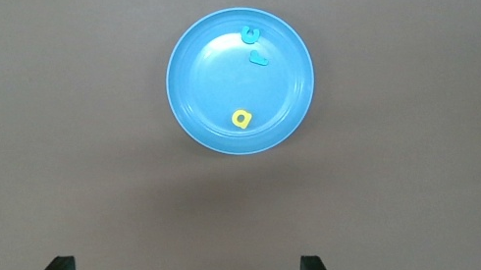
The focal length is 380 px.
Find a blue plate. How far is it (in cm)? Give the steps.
Position in the image: (240, 72)
Edges: (187, 133), (292, 28)
Span in the image = √((292 − 187)² + (133 − 28)²) = 148 px
True span ≈ 19.8 cm
Depth = focal length × true span / span in the image = 380 × 19.8 / 148 = 50.8 cm
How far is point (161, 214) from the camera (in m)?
0.573
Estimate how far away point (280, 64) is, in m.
0.524
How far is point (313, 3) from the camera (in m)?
0.512
